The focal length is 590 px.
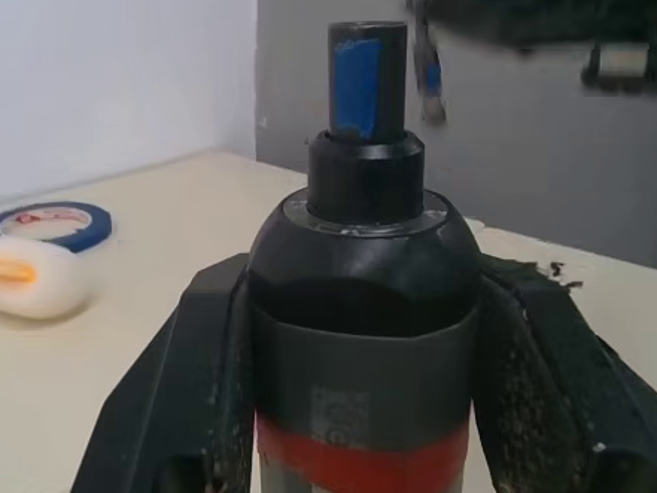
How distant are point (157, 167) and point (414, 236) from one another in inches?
28.38

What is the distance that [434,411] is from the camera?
0.08 meters

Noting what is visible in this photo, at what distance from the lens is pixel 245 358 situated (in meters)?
0.08

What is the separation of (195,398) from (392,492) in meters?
0.04

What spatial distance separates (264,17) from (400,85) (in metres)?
0.79

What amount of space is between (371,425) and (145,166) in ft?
2.36

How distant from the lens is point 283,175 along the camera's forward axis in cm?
74.9

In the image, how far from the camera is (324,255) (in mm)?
77

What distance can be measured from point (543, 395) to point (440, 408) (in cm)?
1.8

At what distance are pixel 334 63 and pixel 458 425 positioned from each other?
5.4cm

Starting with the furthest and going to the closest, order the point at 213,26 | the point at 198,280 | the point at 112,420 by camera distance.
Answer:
the point at 213,26
the point at 198,280
the point at 112,420

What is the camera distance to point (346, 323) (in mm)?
76

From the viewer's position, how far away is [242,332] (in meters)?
0.08

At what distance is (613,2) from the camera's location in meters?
0.18

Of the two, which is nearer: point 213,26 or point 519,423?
point 519,423

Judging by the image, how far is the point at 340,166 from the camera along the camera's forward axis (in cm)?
7.8

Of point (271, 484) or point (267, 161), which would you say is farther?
point (267, 161)

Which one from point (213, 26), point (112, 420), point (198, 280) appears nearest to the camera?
point (112, 420)

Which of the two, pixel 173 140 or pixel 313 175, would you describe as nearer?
pixel 313 175

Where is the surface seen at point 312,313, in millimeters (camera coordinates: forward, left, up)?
(77, 2, -9)

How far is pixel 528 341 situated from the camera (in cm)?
7.1

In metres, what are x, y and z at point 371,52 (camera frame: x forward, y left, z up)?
(0.074, -0.005, 0.025)

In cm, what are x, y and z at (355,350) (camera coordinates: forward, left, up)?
(7.6, -0.3, -1.3)
